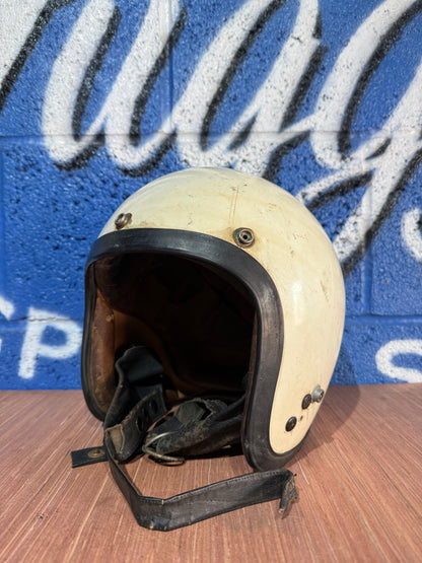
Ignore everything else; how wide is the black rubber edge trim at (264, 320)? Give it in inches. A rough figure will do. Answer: 9
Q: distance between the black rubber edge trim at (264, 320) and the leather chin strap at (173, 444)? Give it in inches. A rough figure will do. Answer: 6
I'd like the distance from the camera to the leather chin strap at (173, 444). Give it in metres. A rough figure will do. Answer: 0.57
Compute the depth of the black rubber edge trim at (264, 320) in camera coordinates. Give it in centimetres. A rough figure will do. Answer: 52
